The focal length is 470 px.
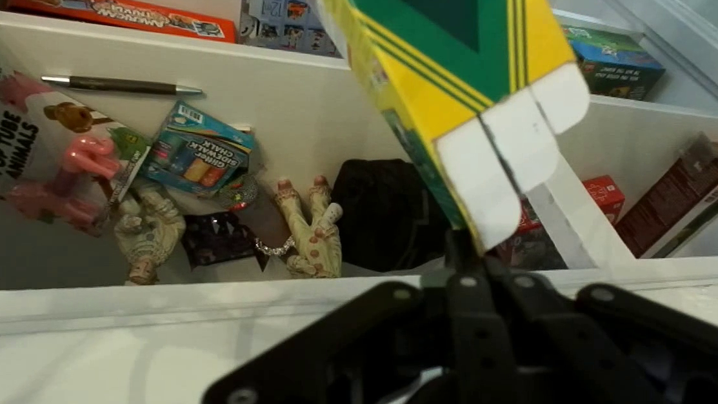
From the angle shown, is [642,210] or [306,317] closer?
[306,317]

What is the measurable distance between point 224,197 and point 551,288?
0.479m

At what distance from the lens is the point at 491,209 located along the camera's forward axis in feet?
0.460

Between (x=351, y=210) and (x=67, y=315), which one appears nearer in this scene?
(x=67, y=315)

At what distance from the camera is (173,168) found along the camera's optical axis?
0.528 meters

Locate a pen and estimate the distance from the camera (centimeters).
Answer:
(122, 86), 46.4 centimeters

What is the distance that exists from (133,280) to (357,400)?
47.9 centimetres

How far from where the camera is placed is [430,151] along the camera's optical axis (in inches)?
5.21

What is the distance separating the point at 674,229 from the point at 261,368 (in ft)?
2.892

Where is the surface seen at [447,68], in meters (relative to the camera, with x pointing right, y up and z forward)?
(0.024, 0.036, 0.129)

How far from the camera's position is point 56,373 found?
0.617ft

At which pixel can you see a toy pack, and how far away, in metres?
(60, 164), 0.489 metres

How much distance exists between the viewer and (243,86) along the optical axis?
49.9cm

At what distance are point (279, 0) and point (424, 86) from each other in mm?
601

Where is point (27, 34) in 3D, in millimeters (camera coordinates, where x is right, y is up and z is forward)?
(-282, 143, 421)

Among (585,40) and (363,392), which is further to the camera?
(585,40)

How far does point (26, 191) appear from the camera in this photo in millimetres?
502

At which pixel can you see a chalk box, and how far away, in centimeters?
(200, 149), 51.3 centimeters

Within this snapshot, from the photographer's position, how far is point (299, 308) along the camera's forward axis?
246mm

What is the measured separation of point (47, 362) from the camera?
190 mm
